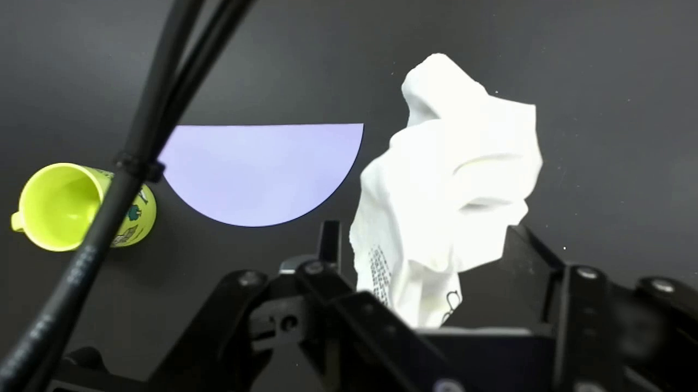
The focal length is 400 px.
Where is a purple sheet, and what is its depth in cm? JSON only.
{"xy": [253, 173], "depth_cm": 46.9}
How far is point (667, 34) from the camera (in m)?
0.45
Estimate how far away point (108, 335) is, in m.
0.47
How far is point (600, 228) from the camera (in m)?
0.44
